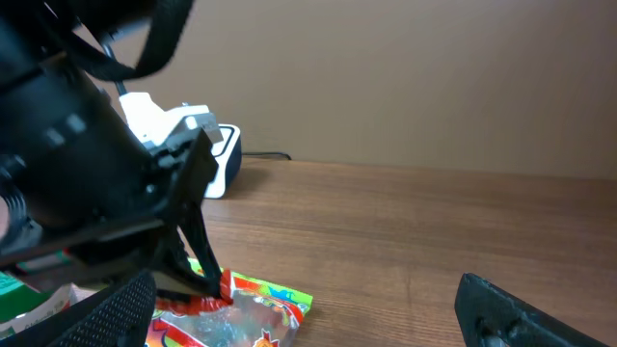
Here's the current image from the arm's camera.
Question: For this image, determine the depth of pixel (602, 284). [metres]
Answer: 0.341 m.

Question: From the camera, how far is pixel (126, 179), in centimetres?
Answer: 13.2 cm.

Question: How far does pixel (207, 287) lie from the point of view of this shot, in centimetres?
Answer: 18.7 cm.

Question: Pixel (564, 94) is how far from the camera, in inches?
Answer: 20.4 in.

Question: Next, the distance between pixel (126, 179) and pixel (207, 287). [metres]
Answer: 0.087 m.

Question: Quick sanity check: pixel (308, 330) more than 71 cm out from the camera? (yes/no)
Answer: No.

